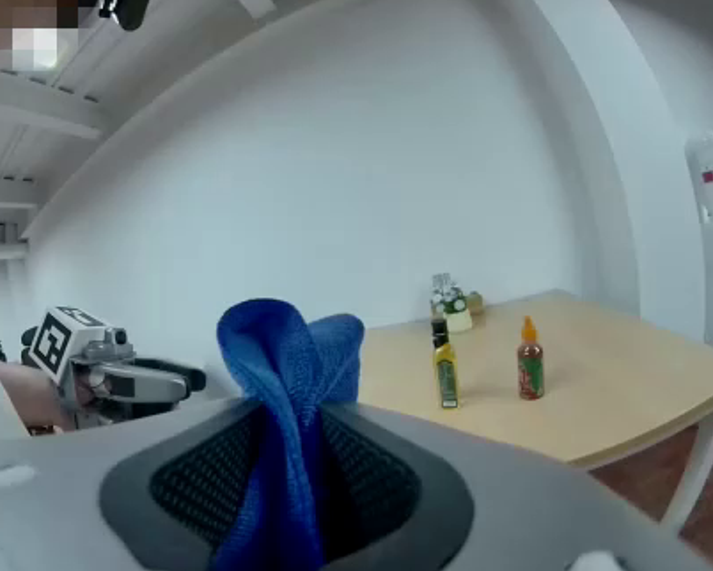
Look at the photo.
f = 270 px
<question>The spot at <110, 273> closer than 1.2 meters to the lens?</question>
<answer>No.</answer>
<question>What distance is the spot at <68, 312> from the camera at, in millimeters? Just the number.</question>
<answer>182</answer>
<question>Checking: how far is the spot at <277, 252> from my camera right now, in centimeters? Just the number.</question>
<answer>142</answer>
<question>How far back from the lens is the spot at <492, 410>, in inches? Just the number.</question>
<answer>21</answer>
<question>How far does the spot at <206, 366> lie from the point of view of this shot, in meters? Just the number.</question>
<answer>1.61</answer>
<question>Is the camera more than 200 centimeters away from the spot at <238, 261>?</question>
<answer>No.</answer>
